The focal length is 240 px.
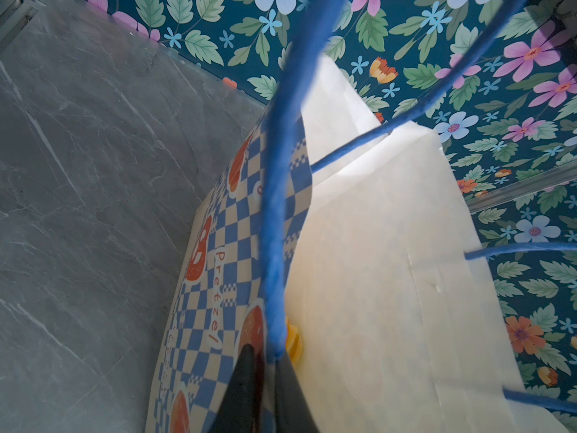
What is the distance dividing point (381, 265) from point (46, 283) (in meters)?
0.34

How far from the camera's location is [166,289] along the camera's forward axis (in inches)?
11.59

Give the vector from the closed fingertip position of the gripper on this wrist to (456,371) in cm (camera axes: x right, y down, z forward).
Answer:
(11.4, 3.9, 6.6)

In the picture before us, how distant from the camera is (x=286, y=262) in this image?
0.09 meters

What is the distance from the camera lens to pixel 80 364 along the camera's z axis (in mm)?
226

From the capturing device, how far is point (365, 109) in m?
0.18

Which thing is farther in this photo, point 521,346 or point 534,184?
point 534,184

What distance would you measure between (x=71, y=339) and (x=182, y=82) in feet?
1.31

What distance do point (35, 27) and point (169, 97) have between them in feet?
0.62

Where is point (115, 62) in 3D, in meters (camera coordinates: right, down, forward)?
(-0.279, -0.231, 0.363)

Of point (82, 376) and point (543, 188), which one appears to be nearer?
point (82, 376)

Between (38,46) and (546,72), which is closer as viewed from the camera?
(38,46)

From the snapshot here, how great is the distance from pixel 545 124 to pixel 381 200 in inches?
25.85

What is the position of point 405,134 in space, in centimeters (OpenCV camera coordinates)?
(9.4, -6.2, 20.6)

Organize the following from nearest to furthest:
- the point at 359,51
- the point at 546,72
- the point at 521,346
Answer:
the point at 359,51, the point at 546,72, the point at 521,346

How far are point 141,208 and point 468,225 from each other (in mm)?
350

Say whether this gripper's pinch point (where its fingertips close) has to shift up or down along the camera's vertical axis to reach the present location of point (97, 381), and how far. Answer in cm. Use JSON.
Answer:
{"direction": "down", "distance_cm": 10.7}

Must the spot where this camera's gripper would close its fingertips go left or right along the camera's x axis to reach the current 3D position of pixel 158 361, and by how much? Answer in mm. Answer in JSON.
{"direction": "left", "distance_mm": 137}

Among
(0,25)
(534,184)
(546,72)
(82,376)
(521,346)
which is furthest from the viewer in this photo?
(534,184)

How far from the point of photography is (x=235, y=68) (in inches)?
19.05

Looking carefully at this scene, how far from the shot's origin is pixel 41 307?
0.731 feet

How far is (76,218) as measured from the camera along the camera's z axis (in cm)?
26.5

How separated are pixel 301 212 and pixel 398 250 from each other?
14.9 centimetres

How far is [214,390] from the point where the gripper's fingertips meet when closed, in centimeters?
3.6

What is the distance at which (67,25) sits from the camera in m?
0.34

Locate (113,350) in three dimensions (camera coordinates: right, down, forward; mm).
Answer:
(-191, 136, 245)

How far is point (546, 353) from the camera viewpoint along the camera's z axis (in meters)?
0.69
